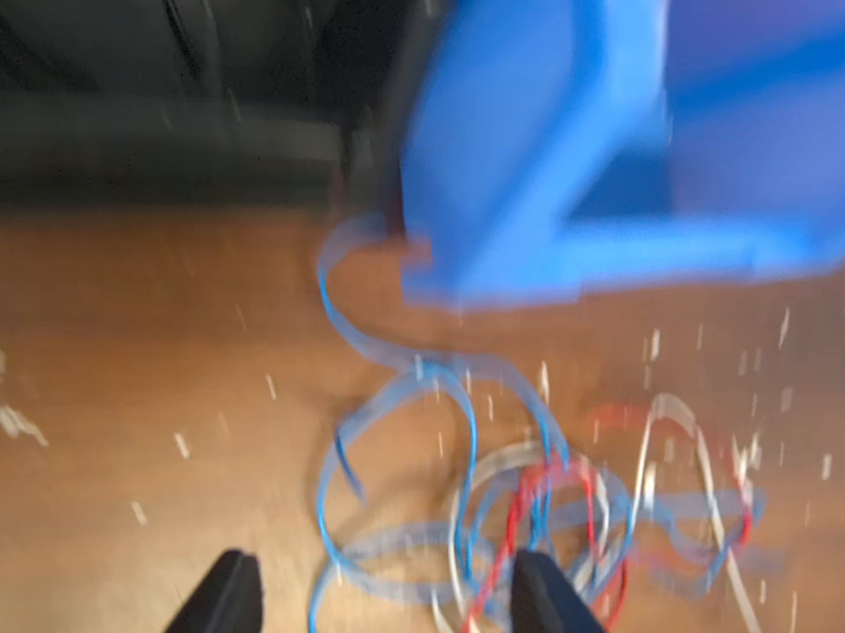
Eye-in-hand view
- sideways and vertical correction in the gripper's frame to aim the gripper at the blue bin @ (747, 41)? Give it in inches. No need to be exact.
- Right 5 in, then up 2 in
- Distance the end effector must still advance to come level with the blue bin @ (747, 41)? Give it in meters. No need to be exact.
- 0.16 m
